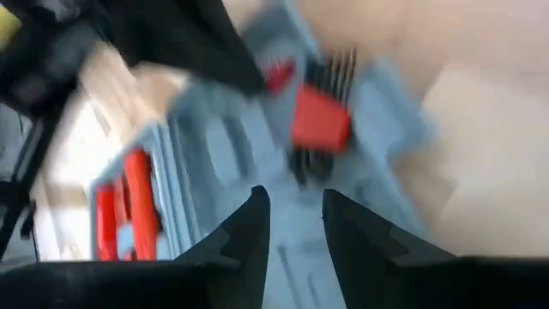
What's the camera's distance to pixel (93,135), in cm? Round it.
35 cm
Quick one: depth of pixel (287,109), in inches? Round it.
6 in
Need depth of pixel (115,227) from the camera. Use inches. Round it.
10 in
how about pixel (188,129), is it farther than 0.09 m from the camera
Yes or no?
yes
